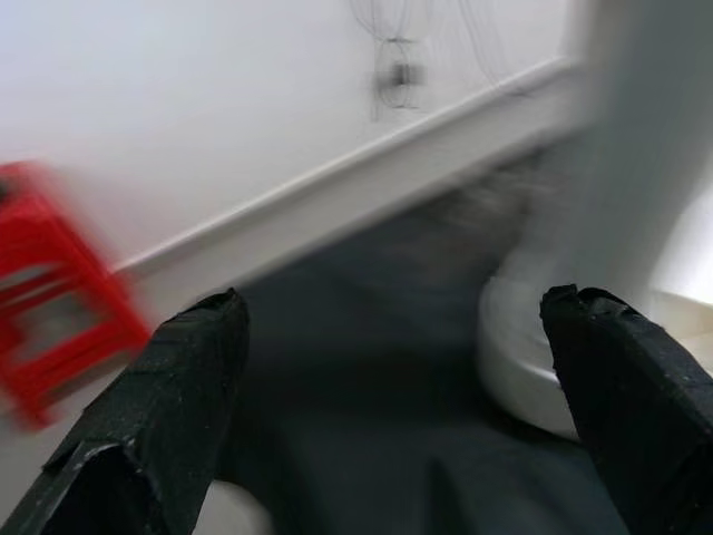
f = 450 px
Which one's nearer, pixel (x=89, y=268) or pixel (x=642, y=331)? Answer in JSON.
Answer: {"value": "pixel (x=642, y=331)"}
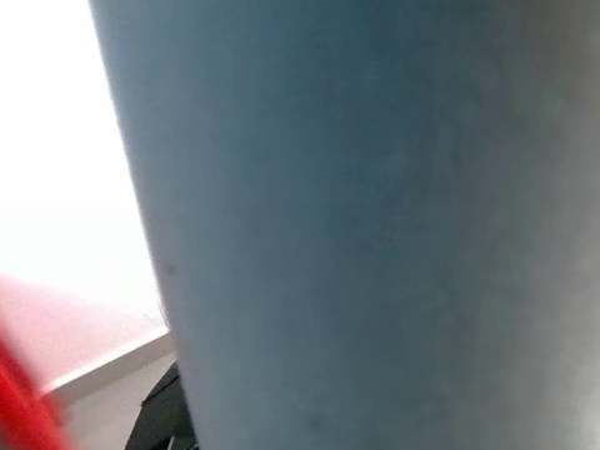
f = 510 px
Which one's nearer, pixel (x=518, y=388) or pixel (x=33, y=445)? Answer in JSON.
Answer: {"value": "pixel (x=518, y=388)"}
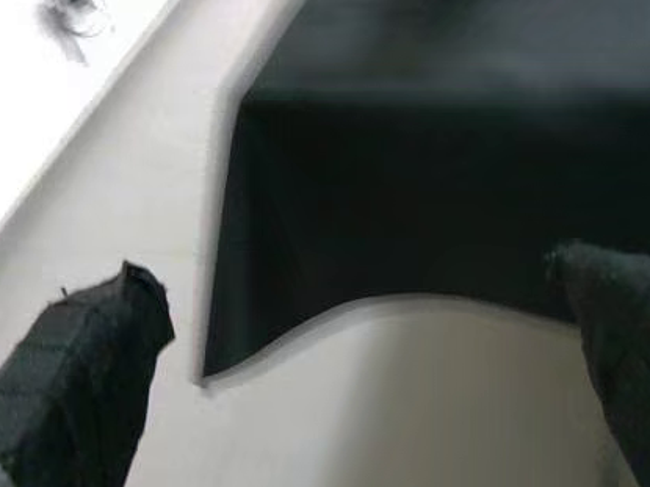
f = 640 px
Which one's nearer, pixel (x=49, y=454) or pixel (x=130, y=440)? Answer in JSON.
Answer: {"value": "pixel (x=49, y=454)"}
